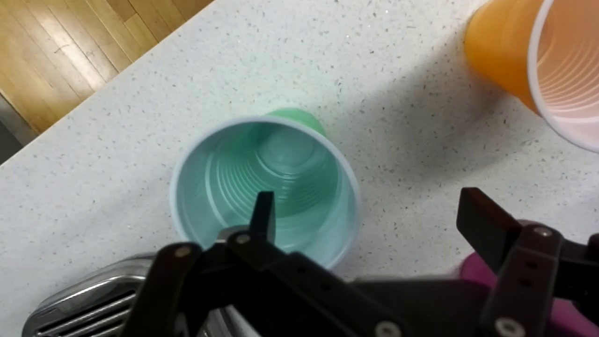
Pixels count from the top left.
<question>i need the depth for pixel x=479, y=242
Measure in m. Just the number.</question>
<answer>0.141</answer>
<question>i need the depth for pixel x=520, y=294
Measure in m. Just the number.</question>
<answer>0.080</answer>
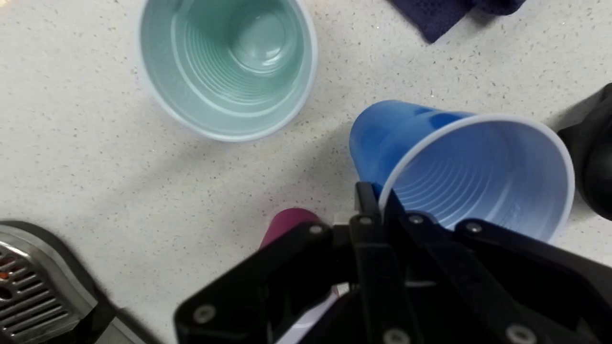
<question>i need the depth for pixel x=422, y=179
Measure in m. Just the number.</question>
<answer>0.237</answer>
<question>i need the depth for pixel x=551, y=126
Measure in m. Just the number.</question>
<answer>0.316</answer>
